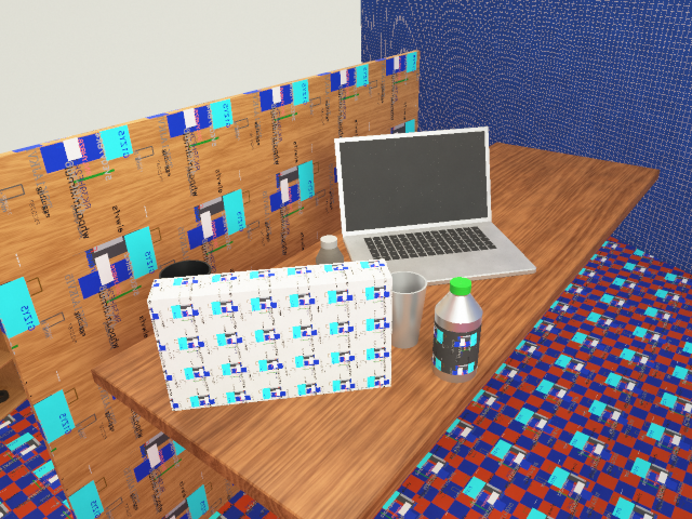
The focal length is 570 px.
1. please estimate depth for the laptop near [424, 205]
Report lengths in millimetres.
1279 mm.
2. I want to know how far the surface at [567, 317] is from the camera. Report lengths in millimetres.
2634 mm.
3. Is it more than 670 mm from the camera to the cup near [407, 307]? (Y/N)
Y.
